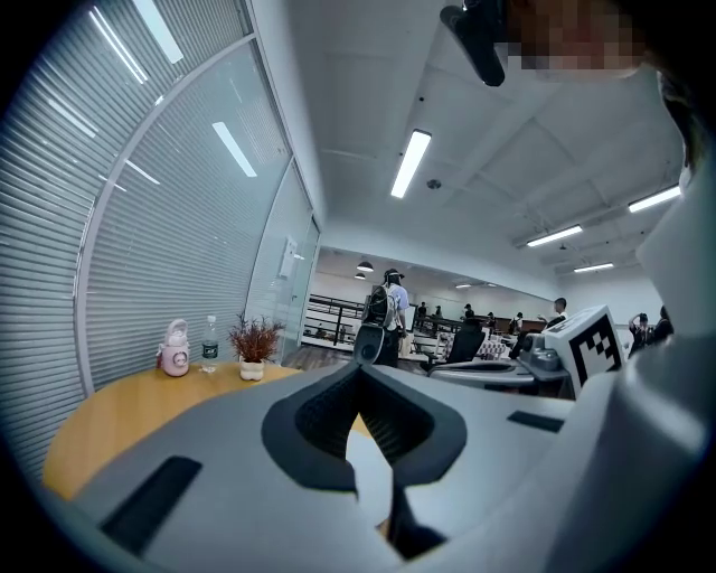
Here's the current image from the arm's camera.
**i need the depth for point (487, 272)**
Roughly 3554 millimeters.

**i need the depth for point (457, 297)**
Roughly 4695 millimeters.

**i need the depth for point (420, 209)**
Roughly 3544 millimeters.

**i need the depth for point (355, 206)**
Roughly 3417 millimeters.

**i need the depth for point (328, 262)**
Roughly 5033 millimeters.

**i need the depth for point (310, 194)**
Roughly 2036 millimeters.

